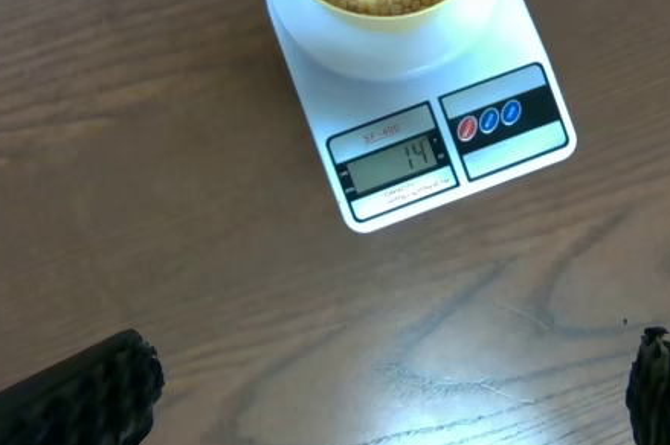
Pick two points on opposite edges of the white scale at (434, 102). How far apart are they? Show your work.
Actual size ≈ 14.9 cm
Edges: (300, 96), (526, 14)
Size in pixels = √((526 − 300)² + (96 − 14)²) = 240 px
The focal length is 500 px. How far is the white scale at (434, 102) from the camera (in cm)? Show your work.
Distance from the camera = focal length × actual size / size in pixels = 500 × 14.9 / 240 = 31.0 cm
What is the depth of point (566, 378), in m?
0.307
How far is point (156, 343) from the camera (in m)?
0.312
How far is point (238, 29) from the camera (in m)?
0.333
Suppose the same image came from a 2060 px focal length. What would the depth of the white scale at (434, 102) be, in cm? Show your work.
Distance from the camera = focal length × actual size / size in pixels = 2060 × 14.9 / 240 = 127.9 cm
